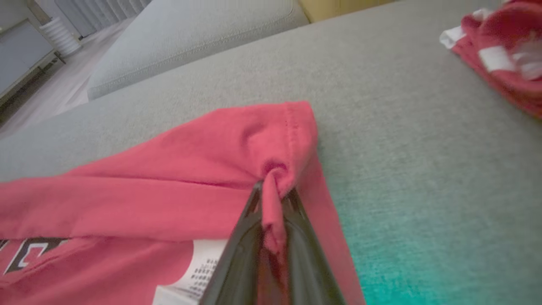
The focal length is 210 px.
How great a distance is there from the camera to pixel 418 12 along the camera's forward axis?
0.208m

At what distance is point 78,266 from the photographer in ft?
0.352

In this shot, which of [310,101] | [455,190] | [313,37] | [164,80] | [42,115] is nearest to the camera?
[455,190]

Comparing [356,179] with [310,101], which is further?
[310,101]

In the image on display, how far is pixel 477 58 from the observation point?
0.421 ft

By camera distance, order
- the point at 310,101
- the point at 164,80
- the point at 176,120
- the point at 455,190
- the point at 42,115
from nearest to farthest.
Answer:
the point at 455,190
the point at 310,101
the point at 176,120
the point at 164,80
the point at 42,115

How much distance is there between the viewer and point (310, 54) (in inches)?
7.65

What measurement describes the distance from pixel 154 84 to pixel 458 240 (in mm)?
310

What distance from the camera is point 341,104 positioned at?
141 mm

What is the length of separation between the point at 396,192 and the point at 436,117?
57 mm

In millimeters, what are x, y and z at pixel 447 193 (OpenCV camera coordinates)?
(81, 11, 94)

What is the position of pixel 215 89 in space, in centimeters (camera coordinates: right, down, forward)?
(-5.2, -7.4, 19.4)

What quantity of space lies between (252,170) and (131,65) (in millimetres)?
509

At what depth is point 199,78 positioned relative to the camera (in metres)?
0.224

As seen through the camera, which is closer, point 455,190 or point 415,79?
point 455,190

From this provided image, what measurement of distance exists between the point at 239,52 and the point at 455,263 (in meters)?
0.268

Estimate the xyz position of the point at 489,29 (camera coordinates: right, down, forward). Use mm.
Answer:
(131, -84, 116)

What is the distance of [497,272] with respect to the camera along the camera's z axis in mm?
74

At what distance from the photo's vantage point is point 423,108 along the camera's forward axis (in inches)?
4.86

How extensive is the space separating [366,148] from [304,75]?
0.090 m

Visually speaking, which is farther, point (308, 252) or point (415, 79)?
point (415, 79)

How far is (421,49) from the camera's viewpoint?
0.526 ft

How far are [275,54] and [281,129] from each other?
147 mm
